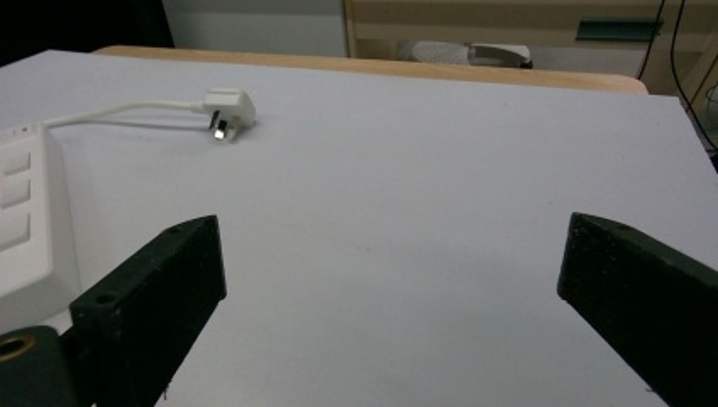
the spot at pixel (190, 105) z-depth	0.315 m.
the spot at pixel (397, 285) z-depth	0.182 m.
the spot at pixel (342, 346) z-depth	0.160 m.
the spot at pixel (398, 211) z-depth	0.224 m.
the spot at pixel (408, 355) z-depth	0.154 m.
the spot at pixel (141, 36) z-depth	1.290 m.
